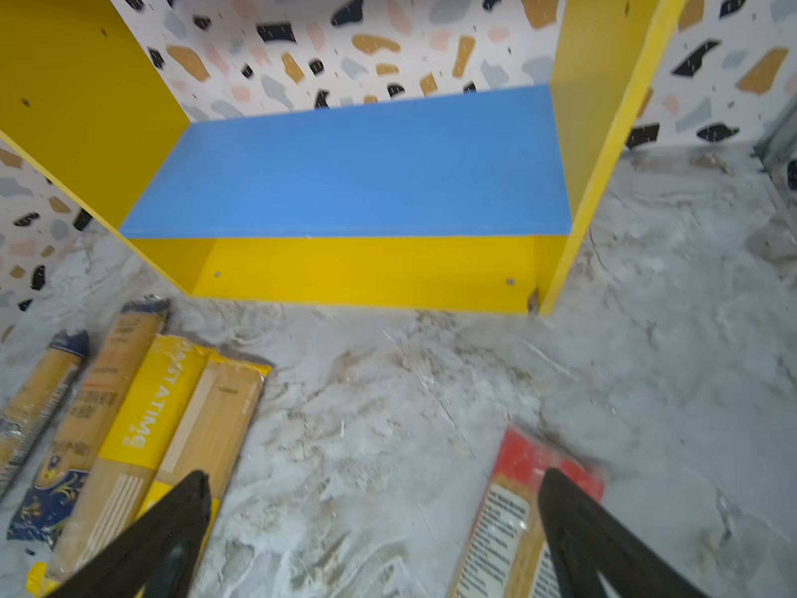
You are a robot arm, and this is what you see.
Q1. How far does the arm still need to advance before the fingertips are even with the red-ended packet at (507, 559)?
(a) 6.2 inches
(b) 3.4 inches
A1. b

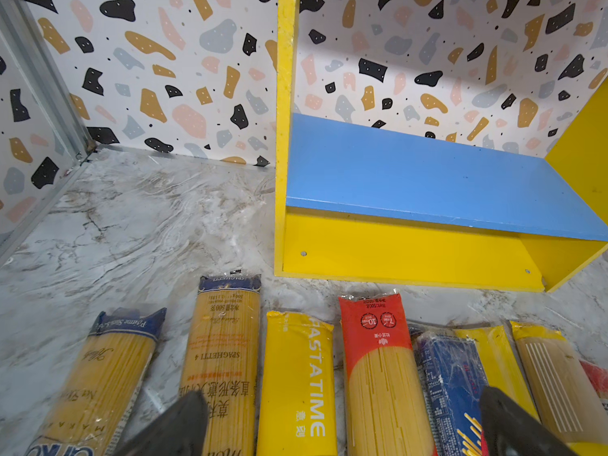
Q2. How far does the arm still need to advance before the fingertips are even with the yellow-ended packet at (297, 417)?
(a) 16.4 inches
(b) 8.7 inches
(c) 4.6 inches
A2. c

